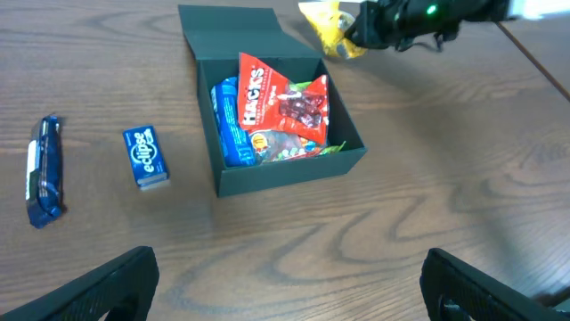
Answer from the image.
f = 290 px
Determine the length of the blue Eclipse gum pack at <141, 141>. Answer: 8.1 centimetres
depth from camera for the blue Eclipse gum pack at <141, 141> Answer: 38.1 centimetres
